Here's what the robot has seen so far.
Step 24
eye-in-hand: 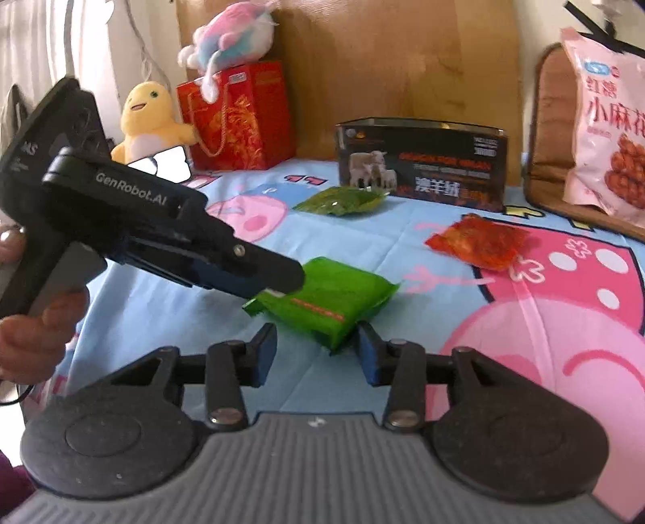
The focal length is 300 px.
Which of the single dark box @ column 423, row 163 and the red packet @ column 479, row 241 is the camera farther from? the single dark box
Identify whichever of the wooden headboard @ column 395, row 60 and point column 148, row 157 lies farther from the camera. point column 148, row 157
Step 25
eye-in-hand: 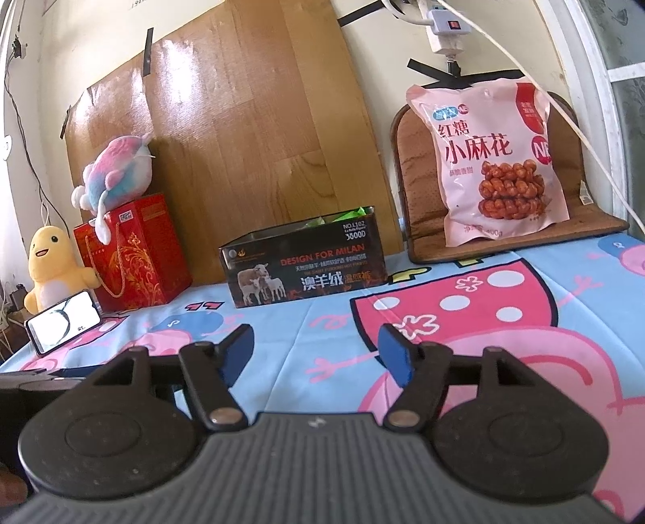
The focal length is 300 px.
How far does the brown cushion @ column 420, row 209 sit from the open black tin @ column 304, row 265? 22.7 cm
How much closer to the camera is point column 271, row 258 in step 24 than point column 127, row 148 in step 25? 30.4 cm
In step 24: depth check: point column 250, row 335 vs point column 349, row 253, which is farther point column 349, row 253
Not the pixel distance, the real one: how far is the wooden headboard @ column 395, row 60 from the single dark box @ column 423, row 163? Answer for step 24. 22.2 cm
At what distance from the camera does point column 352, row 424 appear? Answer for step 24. 5.3 cm
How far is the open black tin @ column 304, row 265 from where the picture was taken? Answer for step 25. 34.9 cm
